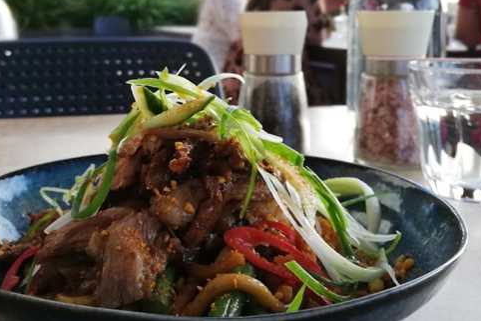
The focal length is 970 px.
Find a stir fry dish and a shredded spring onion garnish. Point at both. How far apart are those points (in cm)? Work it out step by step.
Stir fry dish: at (201, 220), depth ≈ 41.1 cm
Shredded spring onion garnish: at (266, 165), depth ≈ 43.0 cm
Offset across the image ≈ 3.6 cm
Depth offset = 43.0 − 41.1 = 1.9 cm
Distance = √(offset across the image² + depth offset²) = √(3.6² + 1.9²) = 4.1 cm
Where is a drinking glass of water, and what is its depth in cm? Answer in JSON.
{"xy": [475, 123], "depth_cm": 60.0}
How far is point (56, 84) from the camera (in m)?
0.96
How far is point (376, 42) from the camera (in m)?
0.65
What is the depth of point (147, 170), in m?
0.43
